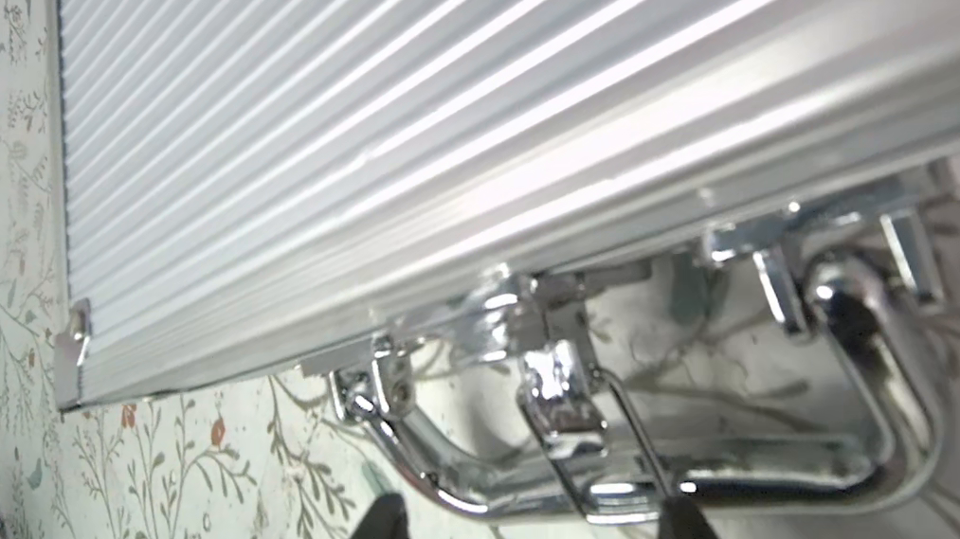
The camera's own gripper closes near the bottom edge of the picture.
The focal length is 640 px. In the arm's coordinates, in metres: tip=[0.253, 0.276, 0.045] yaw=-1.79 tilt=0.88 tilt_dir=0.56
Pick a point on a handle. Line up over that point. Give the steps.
Handle: pixel (789, 467)
Spot straight below the gripper: (624, 493)
Gap right in the image ~ 0.027 m
Gap up in the image ~ 0.008 m
Image right, in the arm's axes = (cos(yaw), sin(yaw)) = (cos(-1.79), sin(-1.79)) = (-0.217, -0.976)
Image up, in the arm's axes = (-sin(yaw), cos(yaw)) = (0.976, -0.217)
Move = gap right * image right + gap up * image up = 0.027 * (-0.217, -0.976) + 0.008 * (0.976, -0.217) = (0.002, -0.028) m
Goal = tip + move = (0.253, 0.276) + (0.002, -0.028) = (0.255, 0.248) m
Distance to move = sqrt(0.002**2 + (-0.028)**2) = 0.028 m
Lined up before the move (within 0.02 m)? 0.028 >= 0.02, so no
